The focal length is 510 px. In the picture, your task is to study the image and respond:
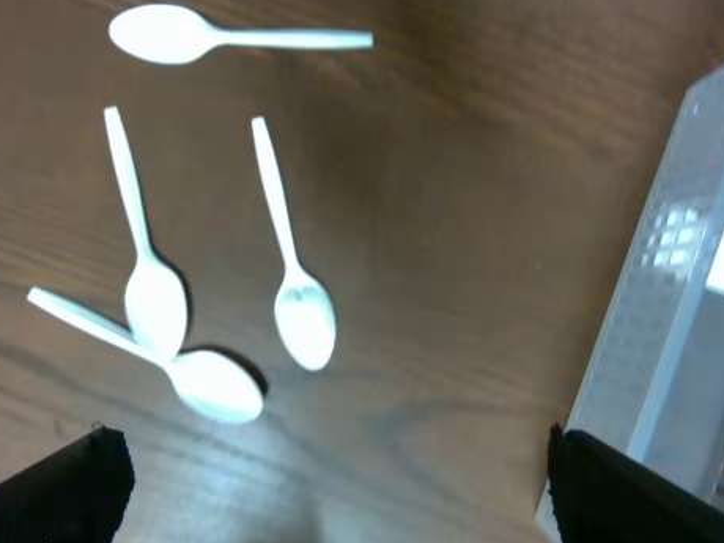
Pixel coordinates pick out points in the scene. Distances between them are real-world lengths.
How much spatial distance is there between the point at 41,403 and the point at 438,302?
0.268 m

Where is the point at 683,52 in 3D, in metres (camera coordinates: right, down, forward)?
(0.228, -0.155, 0.372)

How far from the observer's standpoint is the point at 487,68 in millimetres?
357

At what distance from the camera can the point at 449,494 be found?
0.345 m

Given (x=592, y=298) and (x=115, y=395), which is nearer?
(x=115, y=395)

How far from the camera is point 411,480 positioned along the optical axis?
13.49 inches

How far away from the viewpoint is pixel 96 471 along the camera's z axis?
85 millimetres

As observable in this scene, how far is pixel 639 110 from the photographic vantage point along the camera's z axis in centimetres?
36.7

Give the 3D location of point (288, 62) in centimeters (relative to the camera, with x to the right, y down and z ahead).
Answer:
(-4.9, -14.1, 34.2)

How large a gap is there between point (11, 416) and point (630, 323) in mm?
399

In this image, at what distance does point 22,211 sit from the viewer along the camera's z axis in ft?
1.053

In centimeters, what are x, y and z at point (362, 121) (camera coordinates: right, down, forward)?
(0.0, -10.1, 34.6)

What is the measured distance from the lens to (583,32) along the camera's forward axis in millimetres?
365

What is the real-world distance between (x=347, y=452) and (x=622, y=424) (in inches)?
6.53

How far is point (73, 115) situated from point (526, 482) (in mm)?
390

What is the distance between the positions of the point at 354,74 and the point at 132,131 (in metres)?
0.153

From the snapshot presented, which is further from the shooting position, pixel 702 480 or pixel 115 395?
pixel 702 480

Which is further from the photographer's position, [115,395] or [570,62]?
[570,62]

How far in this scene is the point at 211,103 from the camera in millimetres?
336

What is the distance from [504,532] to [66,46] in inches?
17.25

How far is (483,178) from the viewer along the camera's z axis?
354mm
